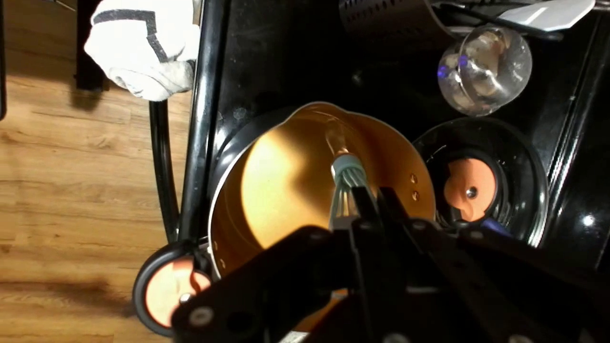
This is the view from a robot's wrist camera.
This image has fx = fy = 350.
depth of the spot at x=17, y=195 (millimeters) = 1239
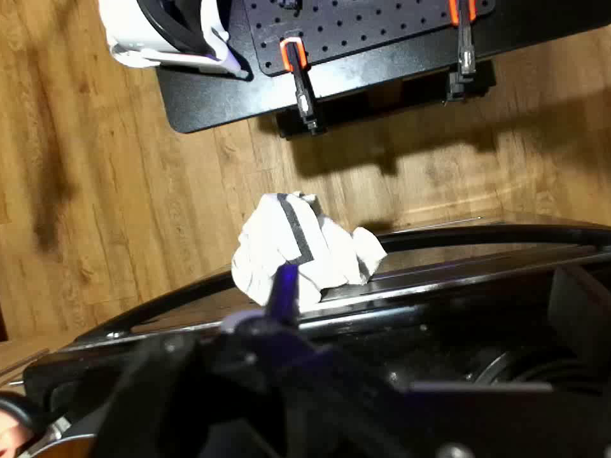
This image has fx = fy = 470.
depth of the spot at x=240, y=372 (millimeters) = 114
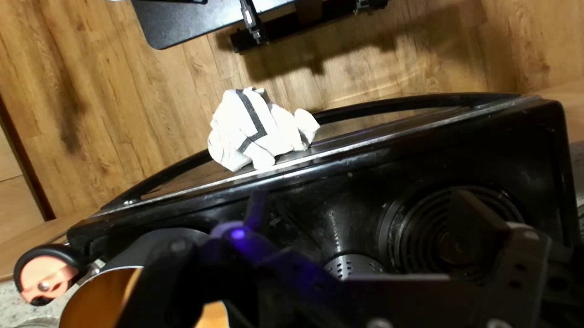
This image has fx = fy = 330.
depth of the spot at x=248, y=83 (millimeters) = 1438
